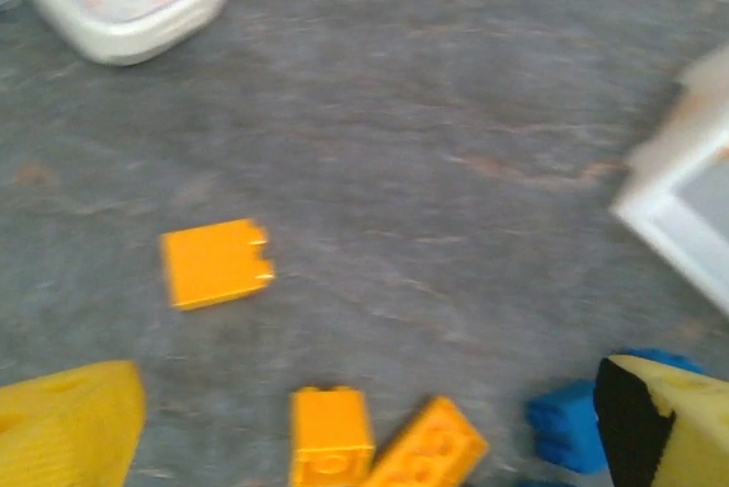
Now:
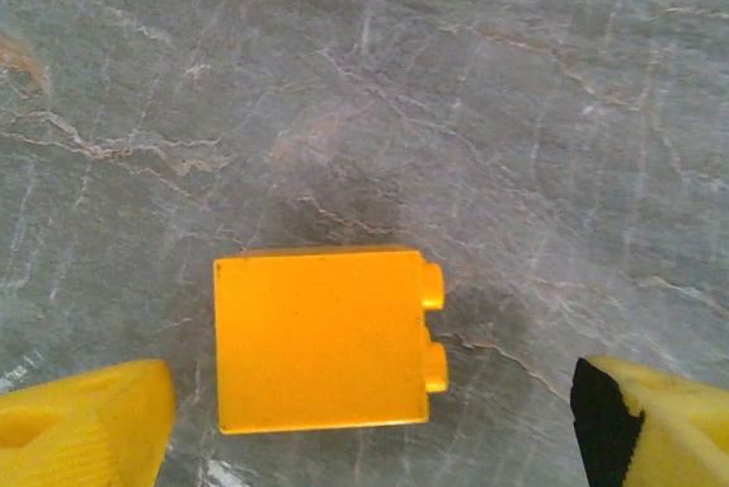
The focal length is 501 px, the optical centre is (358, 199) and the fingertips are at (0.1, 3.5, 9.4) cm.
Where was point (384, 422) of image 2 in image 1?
[242, 290]
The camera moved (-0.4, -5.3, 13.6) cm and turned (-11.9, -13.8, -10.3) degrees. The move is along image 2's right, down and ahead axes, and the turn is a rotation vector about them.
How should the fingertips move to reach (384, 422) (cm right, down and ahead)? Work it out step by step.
Match in image 1: (242, 290)
Lens distortion: small
Corrected for the turn = (242, 290) rotated by (11.9, 13.8, 10.3) degrees = (361, 173)
Shift in y = 173 − 422 = -249 px
Pixels from centre = 173 − 199 = -26 px
Depth = (focal length × move down − pixels from centre × move ahead) / shift = (501 × (-5.3) − (-26) × 13.6) / (-249) = (-2655.3 − (-353.6)) / (-249) = -2301.7 / (-249) = 9.2 cm
Right of the camera = (x − centre x) × depth / focal length = (384 − 358) × 9.2 / 501 = 0.5 cm
Down from the camera = (y − centre y) × depth / focal length = (422 − 199) × 9.2 / 501 = 4.1 cm
From the fingertips = (right, down, depth) − fingertips = (0.5, 4.1, 9.2) − (0.1, 3.5, 9.4) = (0.4, 0.6, -0.2) cm
Between the fingers? yes
